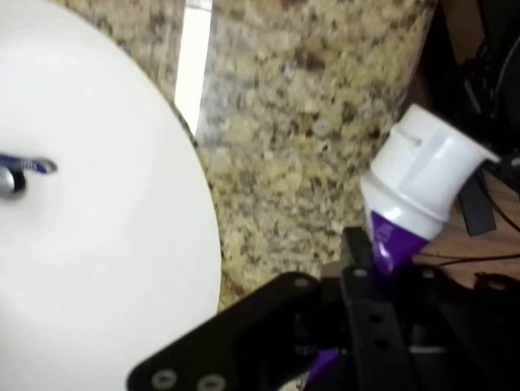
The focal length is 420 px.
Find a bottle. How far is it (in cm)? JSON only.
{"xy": [428, 159], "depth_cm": 11.8}
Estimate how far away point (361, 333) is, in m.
0.09
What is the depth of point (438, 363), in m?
0.09
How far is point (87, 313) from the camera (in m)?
0.36
